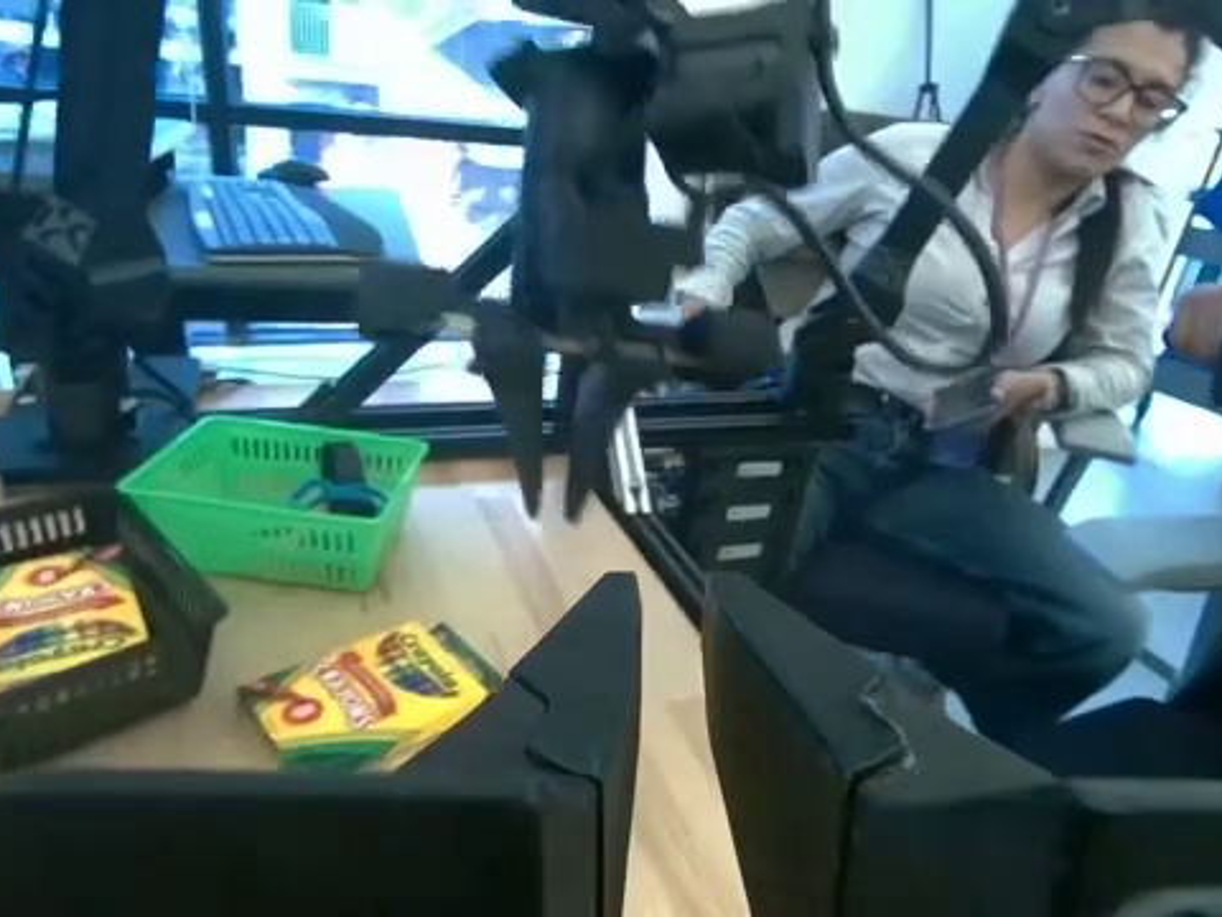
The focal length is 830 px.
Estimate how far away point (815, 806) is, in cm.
6.6
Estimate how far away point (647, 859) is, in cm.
34.2
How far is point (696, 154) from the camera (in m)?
0.355
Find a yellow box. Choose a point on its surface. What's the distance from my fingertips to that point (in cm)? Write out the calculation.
Where the fingertips would meet: pixel (667, 611), depth ≈ 11.0 cm
Yellow box: pixel (347, 711), depth ≈ 38.2 cm
Ahead = object depth - fingertip depth = 38.2 - 11.0 = 27.2 cm
Right of the fingertips ≈ -12.3 cm
Down from the fingertips ≈ 9.5 cm
Straight-line distance = √(ahead² + right² + down²) = √(27.2² + (-12.3)² + 9.5²) = 31.3 cm
